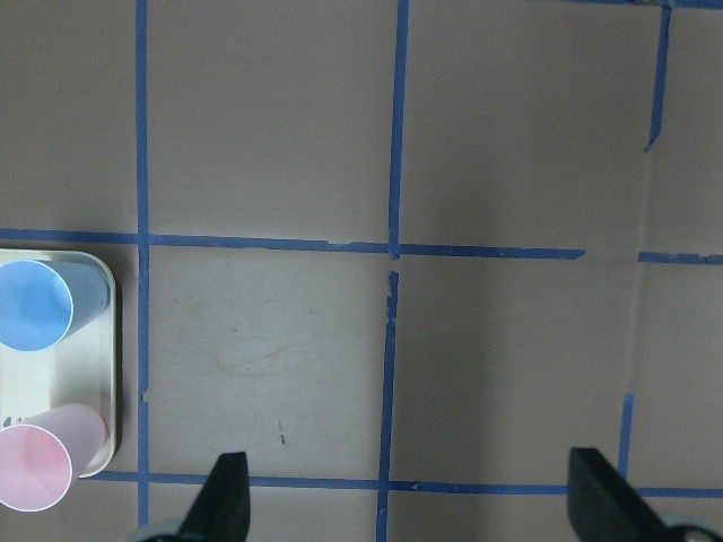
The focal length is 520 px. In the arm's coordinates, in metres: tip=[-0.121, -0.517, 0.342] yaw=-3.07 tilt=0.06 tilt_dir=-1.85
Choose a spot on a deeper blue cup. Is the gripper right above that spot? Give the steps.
Deeper blue cup: pixel (33, 304)
Spot straight below the gripper: (373, 310)
Gap right in the picture ≈ -0.312 m
Gap up in the picture ≈ 0.017 m
Picture right, in the arm's axes = (cos(yaw), sin(yaw)) = (cos(-3.07), sin(-3.07)) = (-0.997, -0.072)
Picture up, in the arm's axes = (-sin(yaw), cos(yaw)) = (0.072, -0.997)
Move = gap right × picture right + gap up × picture up = -0.312 × (-0.997, -0.072) + 0.017 × (0.072, -0.997) = (0.312, 0.006) m
Target = tip + move = (-0.121, -0.517) + (0.312, 0.006) = (0.191, -0.511) m
Length of the move = √(0.312² + 0.006²) = 0.312 m
Lined up (within 0.02 m)? 0.312 ≥ 0.02, so no
